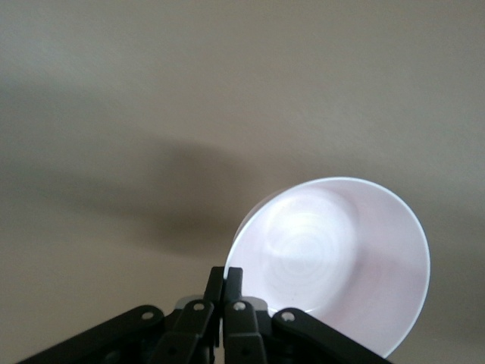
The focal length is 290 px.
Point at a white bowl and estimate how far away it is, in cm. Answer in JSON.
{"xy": [330, 248], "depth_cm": 20.0}
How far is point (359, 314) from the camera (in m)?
0.185
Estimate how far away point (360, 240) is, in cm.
19.3
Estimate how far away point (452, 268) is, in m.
0.375
